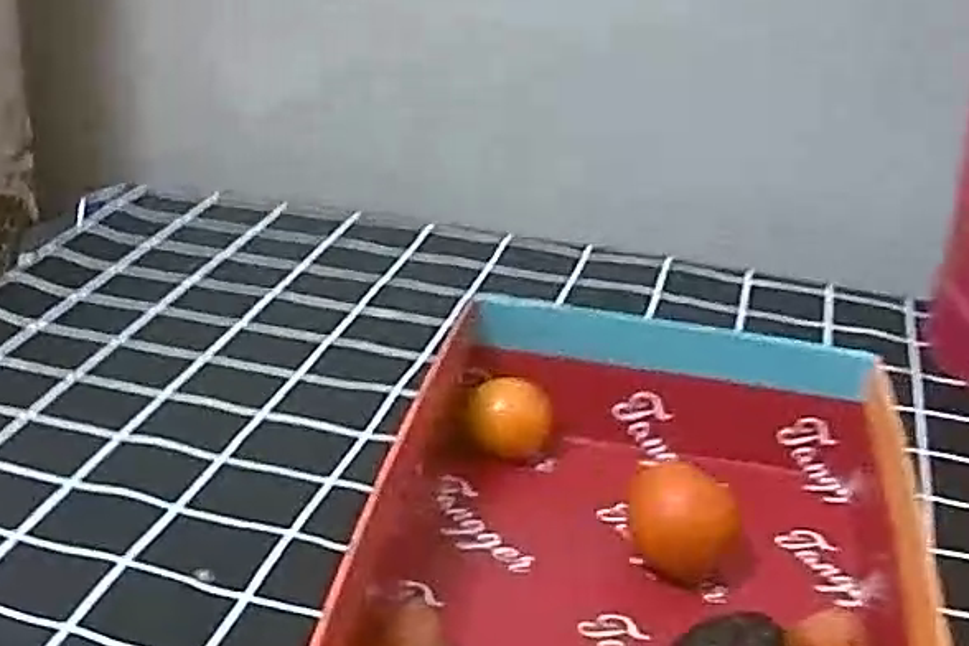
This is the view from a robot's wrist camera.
How far should the jaws open to grab the bigger orange at (678, 511) in centimetres? A rough figure will do. Digits only.
4
Give me the direct distance from the bigger orange at (678, 511) to the box at (531, 571). (Unit: centimetres) A rough figure will do. Digits only.
5
